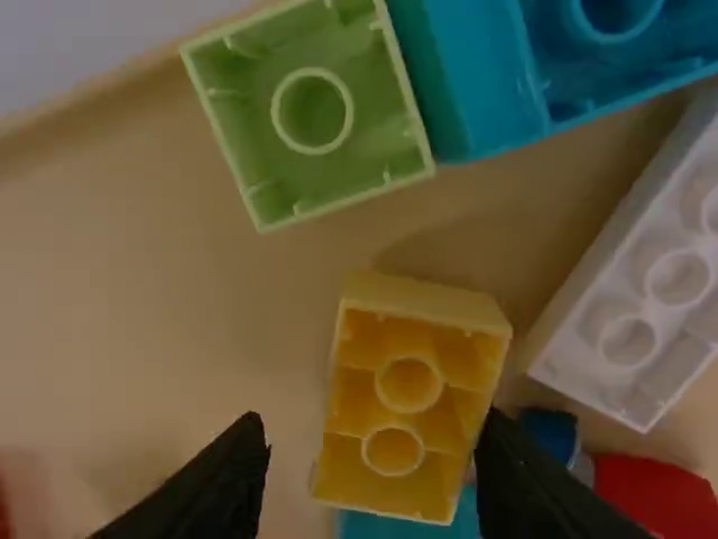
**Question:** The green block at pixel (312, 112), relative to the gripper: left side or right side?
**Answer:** left

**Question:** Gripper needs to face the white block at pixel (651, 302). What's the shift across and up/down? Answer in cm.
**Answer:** right: 5.7 / up: 2.8

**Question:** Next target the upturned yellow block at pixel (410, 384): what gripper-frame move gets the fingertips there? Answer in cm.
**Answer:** right: 0.8 / up: 1.4 / back: 0.1

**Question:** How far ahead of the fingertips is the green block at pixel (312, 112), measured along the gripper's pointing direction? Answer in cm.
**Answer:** 1.2

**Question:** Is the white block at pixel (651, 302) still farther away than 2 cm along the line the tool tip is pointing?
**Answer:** no

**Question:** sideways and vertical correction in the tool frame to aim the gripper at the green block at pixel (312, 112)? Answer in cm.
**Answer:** left: 1.0 / up: 6.4

